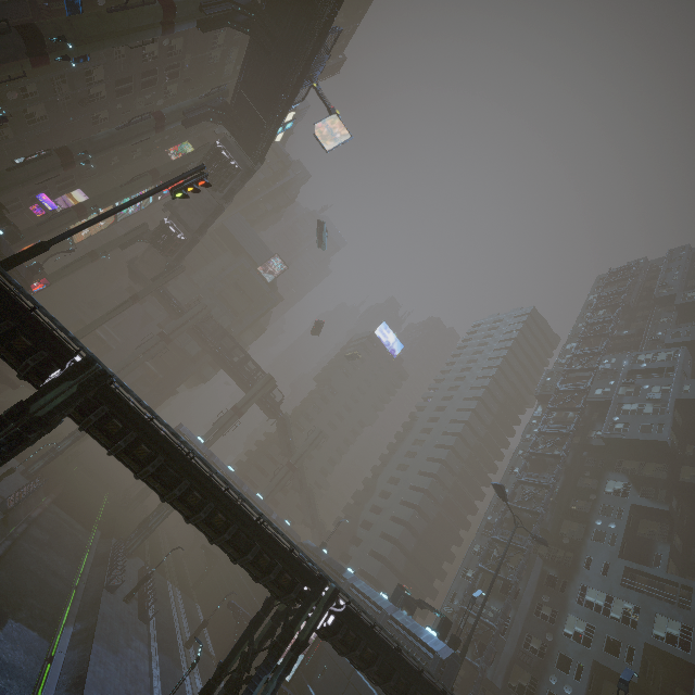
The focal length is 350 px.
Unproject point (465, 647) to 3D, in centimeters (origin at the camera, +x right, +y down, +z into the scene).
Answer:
(851, 2170, 2511)

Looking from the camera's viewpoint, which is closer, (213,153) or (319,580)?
(319,580)

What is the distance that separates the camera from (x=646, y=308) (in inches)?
2218

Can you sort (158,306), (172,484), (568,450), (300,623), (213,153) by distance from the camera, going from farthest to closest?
(158,306)
(568,450)
(213,153)
(300,623)
(172,484)

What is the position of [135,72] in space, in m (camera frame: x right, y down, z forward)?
(-21.71, -28.15, 35.53)

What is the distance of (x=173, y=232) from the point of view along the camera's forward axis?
47938 mm

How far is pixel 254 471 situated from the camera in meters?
71.4

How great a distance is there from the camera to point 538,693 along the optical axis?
29266 mm

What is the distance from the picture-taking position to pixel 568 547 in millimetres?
36469

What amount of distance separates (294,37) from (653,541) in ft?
181

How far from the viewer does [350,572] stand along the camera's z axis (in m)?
34.7

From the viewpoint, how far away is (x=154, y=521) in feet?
145

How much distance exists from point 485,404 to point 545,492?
87.7 ft

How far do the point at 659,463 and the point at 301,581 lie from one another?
41.6m

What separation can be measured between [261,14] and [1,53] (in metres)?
17.9

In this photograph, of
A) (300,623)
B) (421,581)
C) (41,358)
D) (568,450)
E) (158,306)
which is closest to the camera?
(41,358)

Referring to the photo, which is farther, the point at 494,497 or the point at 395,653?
the point at 494,497

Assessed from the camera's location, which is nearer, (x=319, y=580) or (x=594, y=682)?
(x=319, y=580)

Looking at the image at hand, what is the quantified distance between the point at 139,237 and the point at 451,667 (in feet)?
196

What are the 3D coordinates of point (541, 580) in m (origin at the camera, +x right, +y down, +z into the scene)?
(19.89, 23.90, 35.66)

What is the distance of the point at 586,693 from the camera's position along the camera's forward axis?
1091 inches

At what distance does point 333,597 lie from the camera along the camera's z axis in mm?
16125

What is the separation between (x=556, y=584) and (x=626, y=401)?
22714 mm
